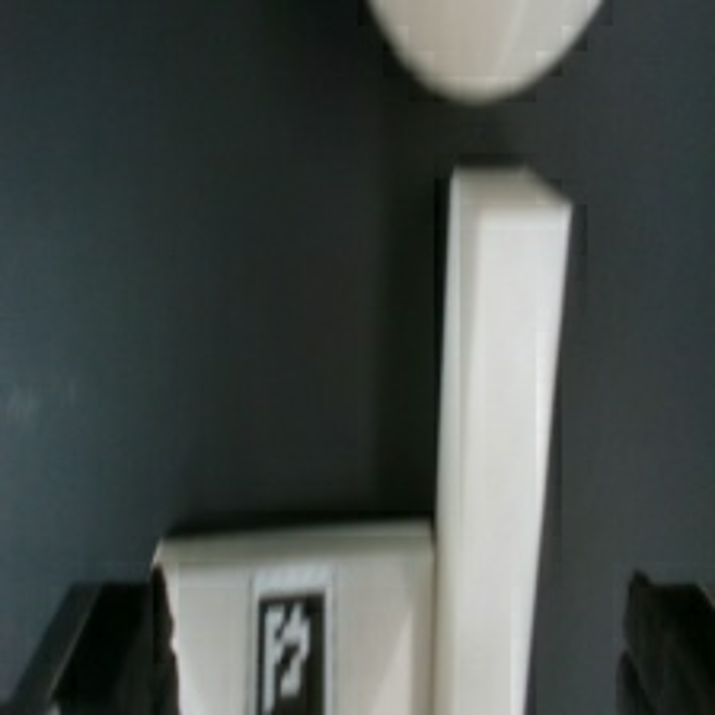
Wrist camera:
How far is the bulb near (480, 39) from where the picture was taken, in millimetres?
about 93 mm
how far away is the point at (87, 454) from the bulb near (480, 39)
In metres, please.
about 0.126 m
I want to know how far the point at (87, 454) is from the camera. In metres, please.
about 0.149 m
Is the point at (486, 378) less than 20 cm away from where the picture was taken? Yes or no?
yes
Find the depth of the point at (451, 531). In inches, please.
about 5.3 in
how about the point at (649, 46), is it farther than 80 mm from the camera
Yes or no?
yes
